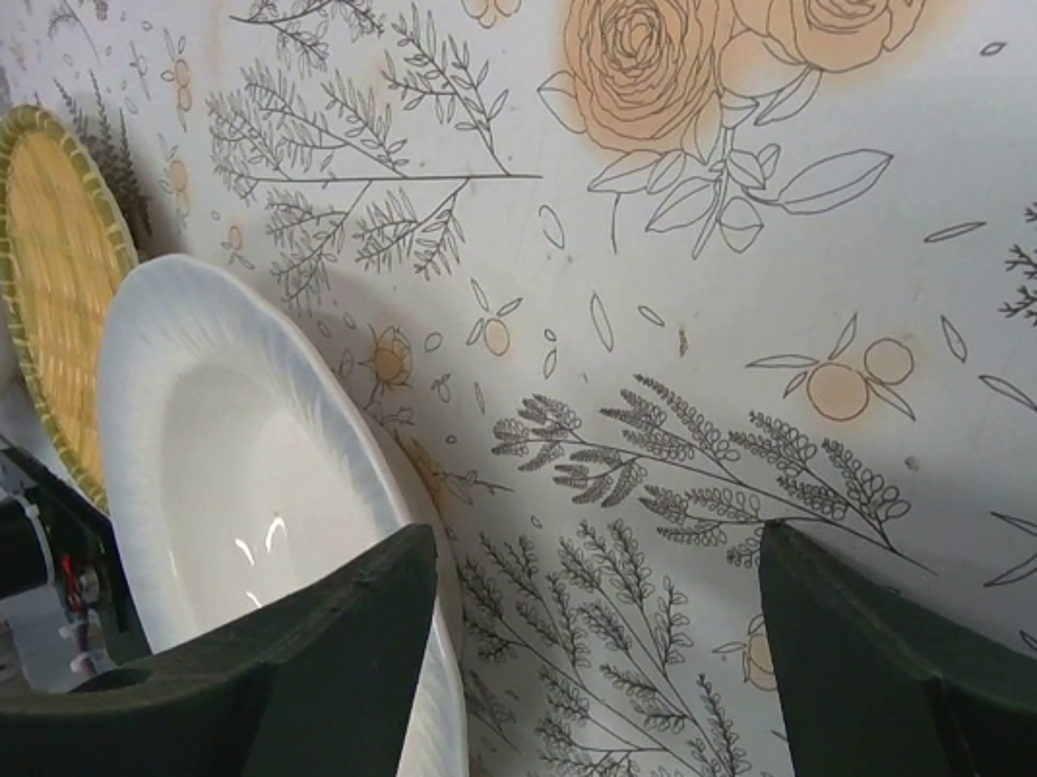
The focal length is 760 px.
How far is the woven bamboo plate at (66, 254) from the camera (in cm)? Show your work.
Real span ≈ 17.8 cm
Opposite edges: (45, 111), (102, 508)
Apparent span = √((102 − 45)² + (508 − 111)²) = 401 px
Distance from the camera = focal length × real span / apparent span = 760 × 17.8 / 401 = 33.7 cm
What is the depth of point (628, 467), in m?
0.17
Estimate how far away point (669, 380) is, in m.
0.16
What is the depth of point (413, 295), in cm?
20.8
